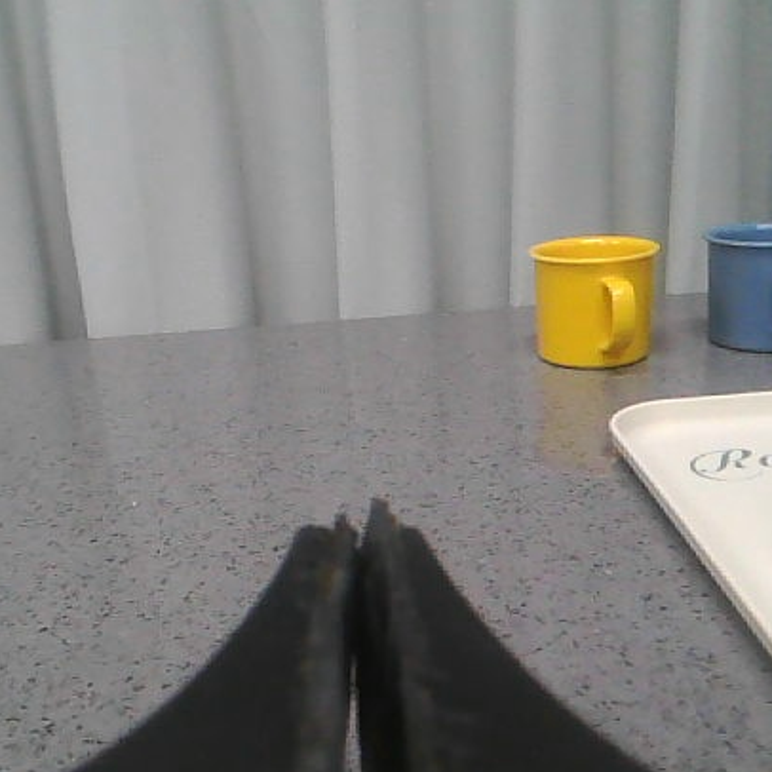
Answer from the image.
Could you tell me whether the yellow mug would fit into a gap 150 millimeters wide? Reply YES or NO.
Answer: YES
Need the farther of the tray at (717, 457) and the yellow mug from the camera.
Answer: yellow mug
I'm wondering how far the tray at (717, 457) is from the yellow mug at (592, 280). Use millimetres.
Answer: 153
